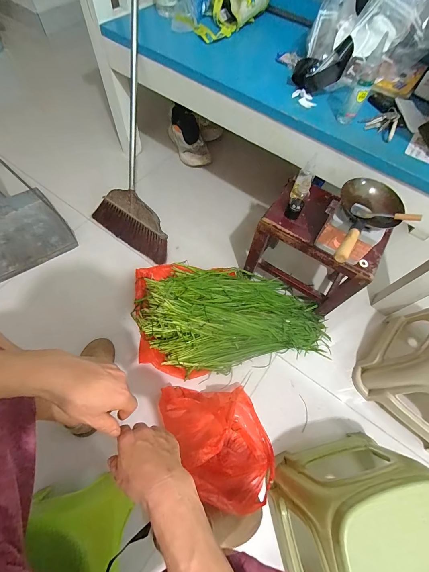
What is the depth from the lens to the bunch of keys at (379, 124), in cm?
55.8
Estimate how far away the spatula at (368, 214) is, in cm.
48.1
